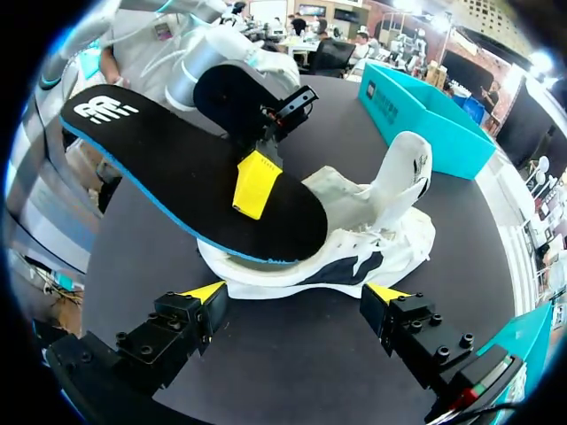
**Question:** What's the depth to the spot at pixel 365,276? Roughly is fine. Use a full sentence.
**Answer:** The estimated depth of the spot at pixel 365,276 from the camera is 0.18 meters.

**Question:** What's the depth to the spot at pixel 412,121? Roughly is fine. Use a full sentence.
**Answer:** The estimated depth of the spot at pixel 412,121 from the camera is 0.27 meters.

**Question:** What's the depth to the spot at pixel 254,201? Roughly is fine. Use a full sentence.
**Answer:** The estimated depth of the spot at pixel 254,201 from the camera is 0.12 meters.

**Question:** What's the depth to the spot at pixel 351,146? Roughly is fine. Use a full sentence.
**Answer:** The estimated depth of the spot at pixel 351,146 from the camera is 0.36 meters.

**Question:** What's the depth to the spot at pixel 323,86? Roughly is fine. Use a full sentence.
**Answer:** The estimated depth of the spot at pixel 323,86 from the camera is 0.56 meters.

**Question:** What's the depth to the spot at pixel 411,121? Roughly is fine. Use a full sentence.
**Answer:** The estimated depth of the spot at pixel 411,121 from the camera is 0.27 meters.

